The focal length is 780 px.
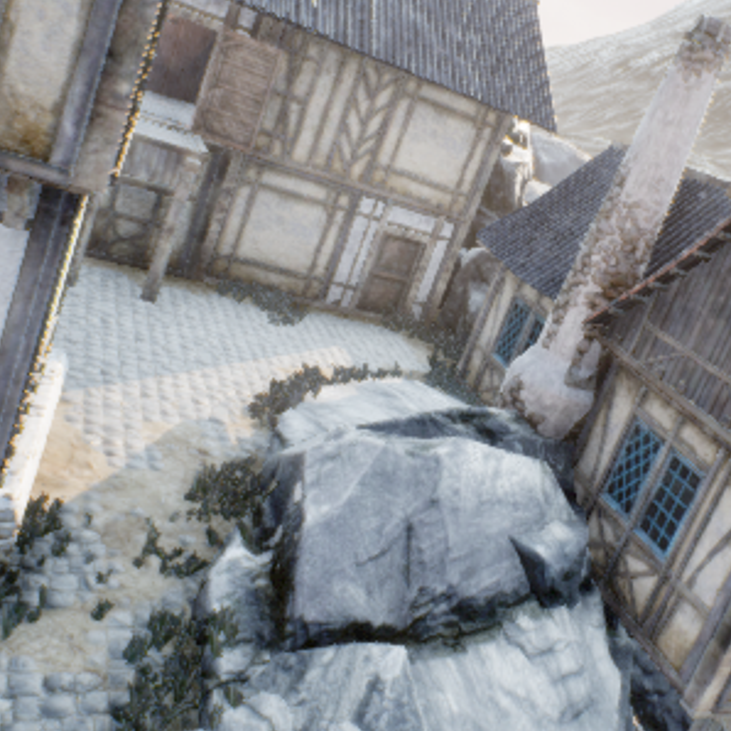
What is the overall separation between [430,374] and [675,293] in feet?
23.7

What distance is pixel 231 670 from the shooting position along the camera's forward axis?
25.8 ft

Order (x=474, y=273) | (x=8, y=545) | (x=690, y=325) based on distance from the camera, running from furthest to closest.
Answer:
1. (x=474, y=273)
2. (x=690, y=325)
3. (x=8, y=545)

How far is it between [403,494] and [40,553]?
3737 millimetres

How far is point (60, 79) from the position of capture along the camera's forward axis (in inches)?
235

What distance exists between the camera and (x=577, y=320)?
11.8 meters

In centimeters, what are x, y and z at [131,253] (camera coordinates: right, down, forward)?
(-467, -243, 1724)

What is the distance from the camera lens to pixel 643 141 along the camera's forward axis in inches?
432

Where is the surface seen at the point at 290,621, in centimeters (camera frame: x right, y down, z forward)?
(-64, 245, 827)

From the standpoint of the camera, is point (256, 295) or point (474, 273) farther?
point (474, 273)

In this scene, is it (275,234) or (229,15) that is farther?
(275,234)

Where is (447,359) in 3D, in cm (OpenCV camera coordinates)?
(205, -22, 1856)

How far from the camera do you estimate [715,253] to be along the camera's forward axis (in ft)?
32.2

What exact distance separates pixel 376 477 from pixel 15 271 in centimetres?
436

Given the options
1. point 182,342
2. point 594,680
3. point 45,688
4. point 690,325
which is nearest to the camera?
point 45,688

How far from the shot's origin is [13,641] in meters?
7.75

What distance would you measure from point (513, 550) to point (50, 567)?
513cm

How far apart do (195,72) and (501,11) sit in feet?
26.7

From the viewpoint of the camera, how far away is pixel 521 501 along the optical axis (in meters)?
10.5

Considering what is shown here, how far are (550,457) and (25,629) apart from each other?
7.11m

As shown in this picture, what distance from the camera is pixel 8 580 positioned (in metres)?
8.34

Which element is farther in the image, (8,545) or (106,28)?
(8,545)

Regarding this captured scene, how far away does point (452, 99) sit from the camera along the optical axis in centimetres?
1751
